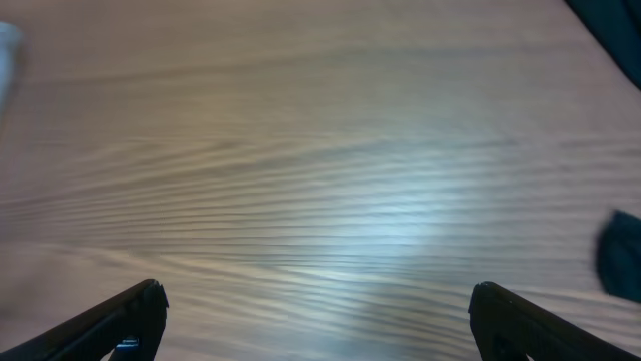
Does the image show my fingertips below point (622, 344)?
no
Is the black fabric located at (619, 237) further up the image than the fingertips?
yes
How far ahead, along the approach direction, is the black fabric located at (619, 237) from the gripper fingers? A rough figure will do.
13 centimetres
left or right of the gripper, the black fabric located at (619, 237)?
right
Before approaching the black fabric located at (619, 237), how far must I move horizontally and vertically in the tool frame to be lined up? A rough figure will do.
right 22 centimetres, down 7 centimetres
